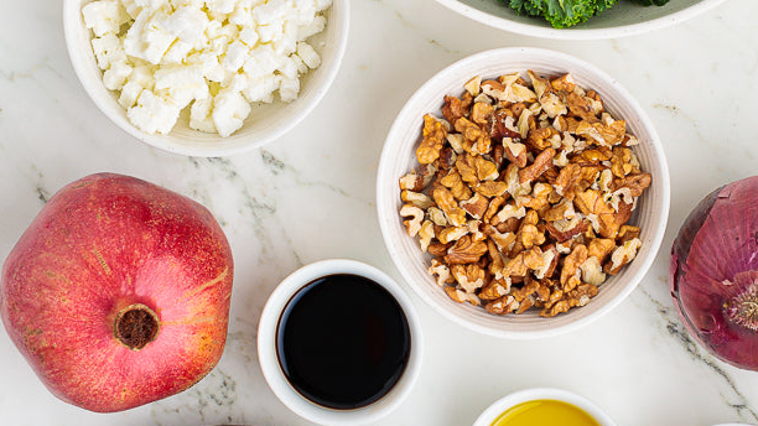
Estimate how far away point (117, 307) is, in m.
0.73
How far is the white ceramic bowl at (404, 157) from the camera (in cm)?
76.6
